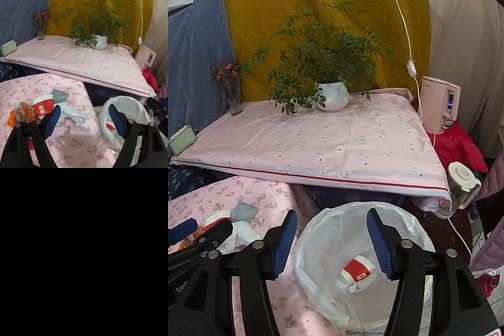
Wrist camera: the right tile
(1) Give me the depth of the white bag @ (331,227). Use mm.
Solution: roughly 323mm
(2) Distance from the flower vase @ (234,98) to the white bag @ (331,227) in mm?
Solution: roughly 1108mm
(3) By how much does the camera's distance to the flower vase @ (234,98) exceed its distance to pixel (443,216) in mm?
Solution: roughly 349mm
(4) Length of the straight line joining the potted plant @ (332,95) and the pale pink cloth @ (318,147) in mm?
Solution: roughly 289mm
(5) Who's closer to the camera, pixel (348,204) or the pale pink cloth @ (318,147)?
Solution: pixel (348,204)
(6) For this image, determine the depth of pixel (313,174). Use mm.
Solution: roughly 387mm
(7) Given the potted plant @ (332,95) and pixel (365,265), return the one closer to the camera.
Solution: pixel (365,265)
(8) At what distance from the camera does pixel (429,141) appear in mm?
Solution: roughly 464mm
